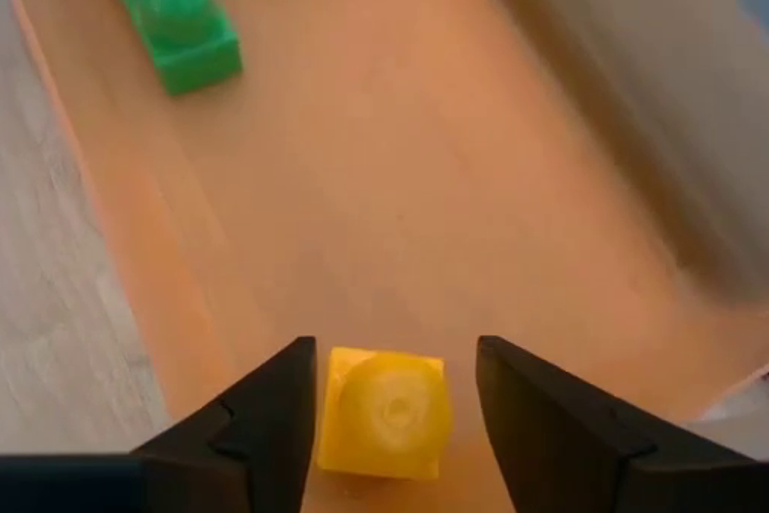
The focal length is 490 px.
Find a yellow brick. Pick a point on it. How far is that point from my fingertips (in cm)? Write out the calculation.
Where the fingertips would meet: pixel (397, 355), depth ≈ 10.9 cm
Yellow brick: pixel (384, 413), depth ≈ 11.0 cm
Forward = object depth − fingertip depth = 11.0 − 10.9 = 0.1 cm
Right of the fingertips ≈ -0.3 cm
Down from the fingertips ≈ 1.3 cm
Straight-line distance = √(forward² + right² + down²) = √(0.1² + (-0.3)² + 1.3²) = 1.3 cm
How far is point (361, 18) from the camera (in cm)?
20.8
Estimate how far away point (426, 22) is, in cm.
21.1
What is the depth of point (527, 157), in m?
0.196
